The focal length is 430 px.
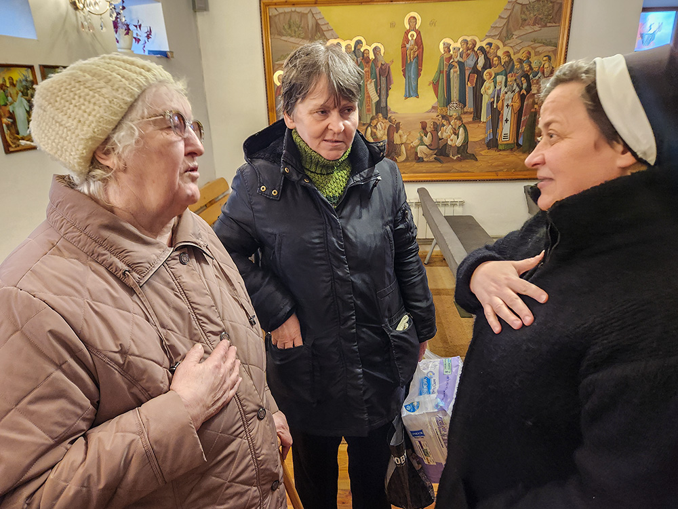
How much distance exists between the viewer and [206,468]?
99cm

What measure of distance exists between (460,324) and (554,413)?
3006 millimetres

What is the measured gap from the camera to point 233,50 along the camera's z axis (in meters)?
4.72

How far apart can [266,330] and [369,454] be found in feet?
2.18

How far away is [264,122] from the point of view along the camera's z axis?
4996 mm

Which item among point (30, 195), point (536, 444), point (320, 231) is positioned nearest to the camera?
point (536, 444)

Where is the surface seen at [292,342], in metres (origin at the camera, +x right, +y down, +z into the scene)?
(-0.16, 0.30, 1.48)

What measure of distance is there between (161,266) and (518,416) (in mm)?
833

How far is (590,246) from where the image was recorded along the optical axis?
768 mm

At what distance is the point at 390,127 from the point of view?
4.88 m

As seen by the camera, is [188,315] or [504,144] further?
[504,144]

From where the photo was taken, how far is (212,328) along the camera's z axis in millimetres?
1040

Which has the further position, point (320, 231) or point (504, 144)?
point (504, 144)

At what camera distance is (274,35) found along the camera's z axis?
460 cm

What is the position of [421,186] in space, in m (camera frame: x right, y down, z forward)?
(0.98, -0.80, 5.07)

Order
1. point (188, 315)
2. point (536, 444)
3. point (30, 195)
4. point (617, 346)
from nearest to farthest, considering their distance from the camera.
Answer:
point (617, 346) < point (536, 444) < point (188, 315) < point (30, 195)

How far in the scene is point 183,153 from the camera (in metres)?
1.04

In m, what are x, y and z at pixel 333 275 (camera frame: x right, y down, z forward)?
(-0.02, 0.07, 1.41)

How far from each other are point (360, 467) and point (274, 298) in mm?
802

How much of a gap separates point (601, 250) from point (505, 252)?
426 mm

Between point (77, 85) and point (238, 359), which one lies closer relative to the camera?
point (77, 85)

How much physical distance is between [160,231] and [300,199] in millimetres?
477

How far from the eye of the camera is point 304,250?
1399 mm
